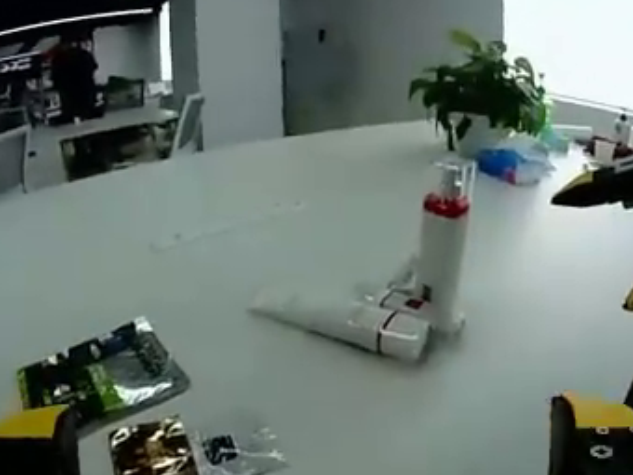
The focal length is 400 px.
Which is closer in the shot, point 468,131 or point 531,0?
point 468,131

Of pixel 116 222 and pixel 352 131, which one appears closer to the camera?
pixel 116 222

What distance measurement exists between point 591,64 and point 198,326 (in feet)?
8.483

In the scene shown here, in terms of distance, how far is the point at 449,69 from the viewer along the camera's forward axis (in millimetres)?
960

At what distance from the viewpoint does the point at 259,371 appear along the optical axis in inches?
13.30

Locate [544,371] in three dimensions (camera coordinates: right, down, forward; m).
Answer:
(0.213, 0.127, 0.310)

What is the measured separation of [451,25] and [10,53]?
17.464ft

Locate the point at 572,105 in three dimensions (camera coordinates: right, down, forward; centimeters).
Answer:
(159.5, -80.6, 197.6)

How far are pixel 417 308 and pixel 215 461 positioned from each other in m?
0.231

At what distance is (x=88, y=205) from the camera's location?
755 millimetres

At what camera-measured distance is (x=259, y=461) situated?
0.249 metres

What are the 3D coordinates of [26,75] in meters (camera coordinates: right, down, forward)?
(-3.606, -1.978, 3.618)

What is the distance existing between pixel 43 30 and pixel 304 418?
5.835 metres

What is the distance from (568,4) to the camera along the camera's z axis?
5.831ft

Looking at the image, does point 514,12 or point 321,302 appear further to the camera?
point 514,12

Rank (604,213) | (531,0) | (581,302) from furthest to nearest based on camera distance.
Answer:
(531,0), (604,213), (581,302)

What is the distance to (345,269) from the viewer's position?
0.504 metres

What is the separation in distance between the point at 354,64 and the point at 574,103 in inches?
76.62

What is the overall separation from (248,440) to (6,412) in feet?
0.777

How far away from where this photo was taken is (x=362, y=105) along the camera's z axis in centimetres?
333.4

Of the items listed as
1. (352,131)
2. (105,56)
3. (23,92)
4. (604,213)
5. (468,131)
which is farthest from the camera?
(105,56)

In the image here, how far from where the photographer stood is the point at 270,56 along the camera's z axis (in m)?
3.023

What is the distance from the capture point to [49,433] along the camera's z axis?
0.253 feet
